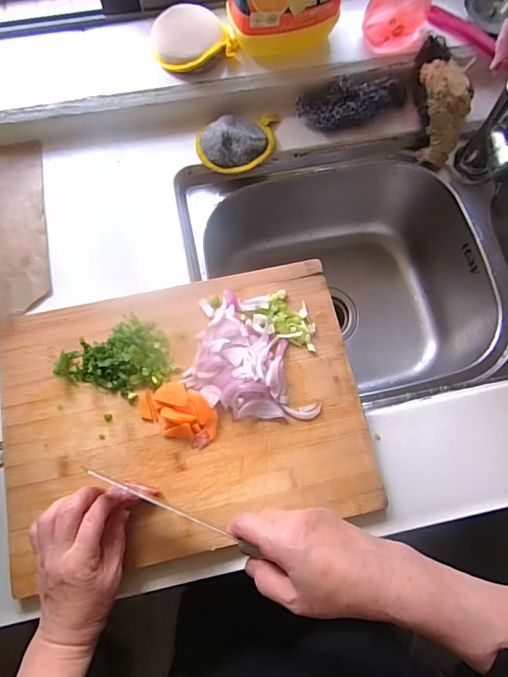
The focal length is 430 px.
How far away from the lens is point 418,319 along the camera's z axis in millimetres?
754

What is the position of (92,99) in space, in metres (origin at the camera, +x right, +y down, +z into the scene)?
(-0.212, -0.315, 0.569)

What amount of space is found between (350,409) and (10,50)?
63.7cm

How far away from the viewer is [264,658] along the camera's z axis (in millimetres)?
481

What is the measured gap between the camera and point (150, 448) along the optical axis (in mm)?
479

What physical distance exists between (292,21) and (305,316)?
371 millimetres

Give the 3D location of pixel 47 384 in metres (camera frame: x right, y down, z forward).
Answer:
(-0.234, 0.052, 0.490)

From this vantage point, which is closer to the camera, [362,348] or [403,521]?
[403,521]

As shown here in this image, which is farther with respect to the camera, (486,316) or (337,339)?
(486,316)

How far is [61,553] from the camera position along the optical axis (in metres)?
0.379

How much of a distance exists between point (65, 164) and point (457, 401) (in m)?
0.599

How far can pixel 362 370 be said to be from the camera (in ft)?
2.433

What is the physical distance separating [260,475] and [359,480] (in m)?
0.108

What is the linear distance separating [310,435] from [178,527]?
171 mm

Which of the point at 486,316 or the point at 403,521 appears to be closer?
the point at 403,521

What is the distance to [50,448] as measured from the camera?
472mm

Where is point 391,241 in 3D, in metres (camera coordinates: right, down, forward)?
(0.247, -0.173, 0.769)

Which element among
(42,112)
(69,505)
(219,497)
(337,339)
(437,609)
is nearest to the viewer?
(437,609)

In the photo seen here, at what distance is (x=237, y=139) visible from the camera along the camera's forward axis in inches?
23.32

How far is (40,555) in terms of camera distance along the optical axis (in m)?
0.388

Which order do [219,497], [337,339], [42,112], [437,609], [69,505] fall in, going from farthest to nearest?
[42,112] → [337,339] → [219,497] → [69,505] → [437,609]

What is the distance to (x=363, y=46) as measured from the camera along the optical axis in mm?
616

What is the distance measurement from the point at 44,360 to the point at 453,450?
1.608ft
